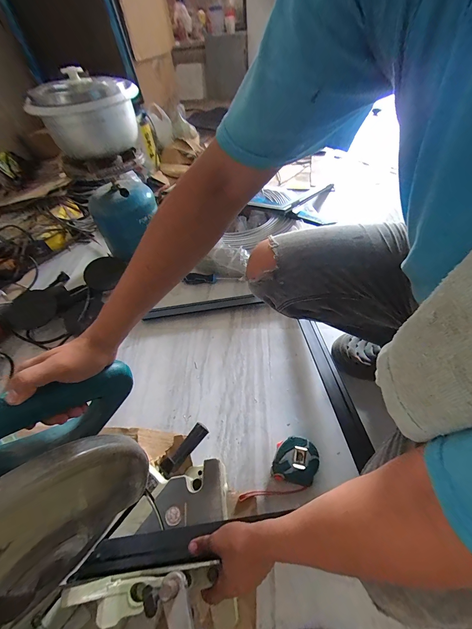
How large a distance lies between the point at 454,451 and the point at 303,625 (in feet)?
1.424

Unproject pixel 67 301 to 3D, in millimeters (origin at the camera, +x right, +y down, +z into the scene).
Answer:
(-509, -40, 822)

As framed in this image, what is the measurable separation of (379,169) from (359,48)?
1.104m

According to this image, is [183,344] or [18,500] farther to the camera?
[183,344]

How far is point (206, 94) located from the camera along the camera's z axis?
6.866 feet

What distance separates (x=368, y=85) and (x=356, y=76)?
1.4 cm

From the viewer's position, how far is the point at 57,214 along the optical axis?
1.067m

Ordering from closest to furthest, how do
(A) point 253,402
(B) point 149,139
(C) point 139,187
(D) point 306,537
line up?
1. (D) point 306,537
2. (A) point 253,402
3. (C) point 139,187
4. (B) point 149,139

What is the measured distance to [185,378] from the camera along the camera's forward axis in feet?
2.231

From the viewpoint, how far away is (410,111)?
20.9cm

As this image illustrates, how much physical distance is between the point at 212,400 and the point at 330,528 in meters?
0.408

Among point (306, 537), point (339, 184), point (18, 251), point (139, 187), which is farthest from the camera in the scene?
point (339, 184)

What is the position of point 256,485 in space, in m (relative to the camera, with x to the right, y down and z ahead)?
(0.039, 0.325, 0.519)

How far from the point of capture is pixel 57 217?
1.079m

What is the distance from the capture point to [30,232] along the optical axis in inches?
38.77

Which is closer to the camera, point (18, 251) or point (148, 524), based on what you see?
point (148, 524)

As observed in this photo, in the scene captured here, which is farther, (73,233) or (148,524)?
(73,233)

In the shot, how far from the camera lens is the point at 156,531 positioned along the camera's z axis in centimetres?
42.6

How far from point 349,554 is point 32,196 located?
1.347 meters

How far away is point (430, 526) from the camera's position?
0.186 metres

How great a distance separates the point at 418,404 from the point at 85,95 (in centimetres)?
84.6

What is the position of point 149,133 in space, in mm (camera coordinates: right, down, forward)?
(-422, -881, 1326)

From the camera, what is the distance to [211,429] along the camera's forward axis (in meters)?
0.591
